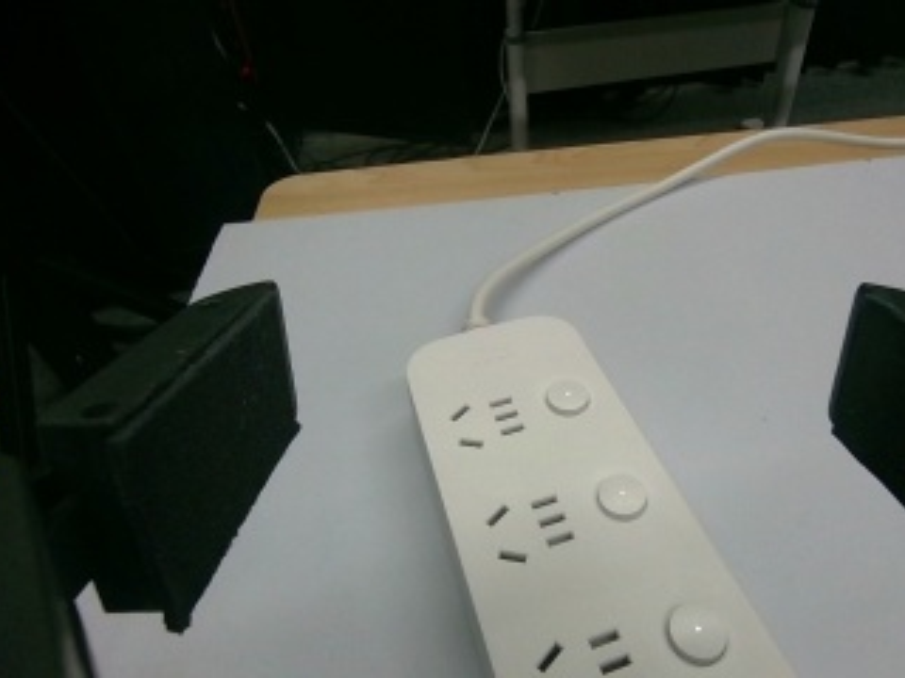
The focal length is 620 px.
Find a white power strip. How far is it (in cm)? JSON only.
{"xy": [603, 586], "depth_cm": 16.5}
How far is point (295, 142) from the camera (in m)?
1.972
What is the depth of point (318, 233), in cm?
36.6
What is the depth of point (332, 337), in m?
0.293
